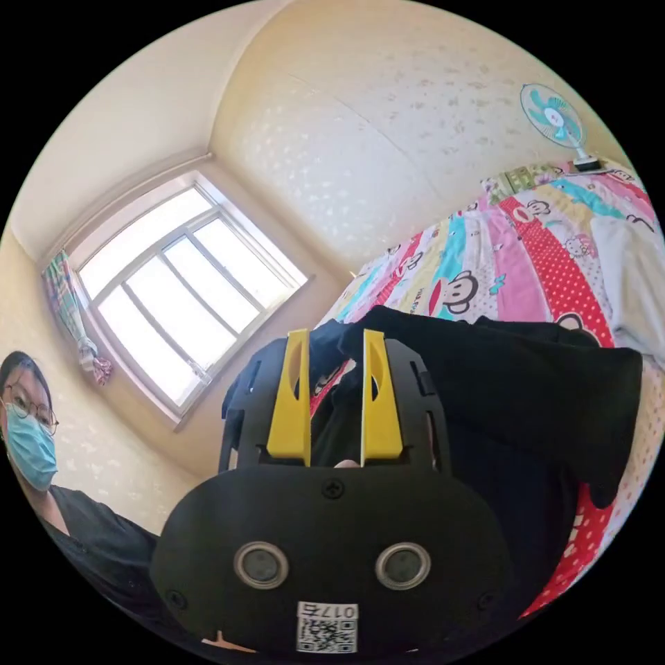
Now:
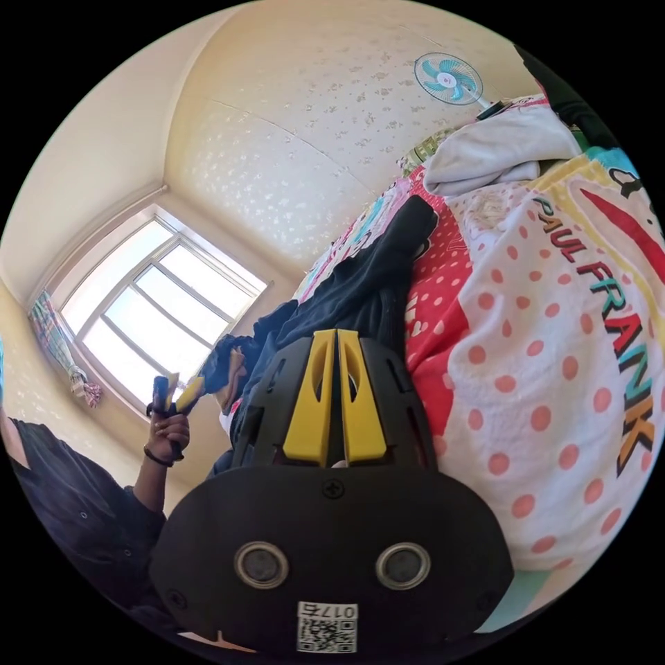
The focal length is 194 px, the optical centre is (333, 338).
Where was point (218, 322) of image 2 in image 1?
[249, 310]
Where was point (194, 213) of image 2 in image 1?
[238, 187]
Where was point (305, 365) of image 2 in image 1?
moved
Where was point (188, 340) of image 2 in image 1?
[212, 324]
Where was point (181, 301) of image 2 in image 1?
[211, 281]
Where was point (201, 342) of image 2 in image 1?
[227, 329]
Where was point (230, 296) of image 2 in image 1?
[265, 284]
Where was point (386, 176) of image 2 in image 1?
[466, 193]
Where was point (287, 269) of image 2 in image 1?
[333, 266]
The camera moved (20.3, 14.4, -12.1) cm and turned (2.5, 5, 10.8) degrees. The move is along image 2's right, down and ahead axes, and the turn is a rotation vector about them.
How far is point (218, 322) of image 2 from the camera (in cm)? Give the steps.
Same point in image 1: (249, 310)
Lens distortion: too large to triangulate
Estimated depth ≈ 183.2 cm
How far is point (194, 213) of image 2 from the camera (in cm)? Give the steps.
Same point in image 1: (238, 187)
Lens distortion: too large to triangulate
Estimated depth ≈ 173.9 cm
